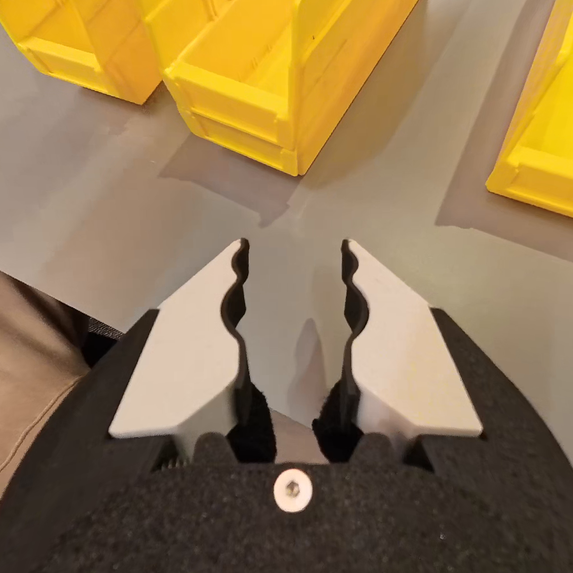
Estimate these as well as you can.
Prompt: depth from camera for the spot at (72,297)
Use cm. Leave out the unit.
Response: 24

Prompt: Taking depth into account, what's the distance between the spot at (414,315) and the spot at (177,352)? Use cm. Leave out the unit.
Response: 7

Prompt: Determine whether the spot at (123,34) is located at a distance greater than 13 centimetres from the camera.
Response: Yes.

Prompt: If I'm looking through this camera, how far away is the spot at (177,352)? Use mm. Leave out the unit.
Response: 81

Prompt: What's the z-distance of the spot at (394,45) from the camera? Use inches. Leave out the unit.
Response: 11

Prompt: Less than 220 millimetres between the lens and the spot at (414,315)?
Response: Yes.

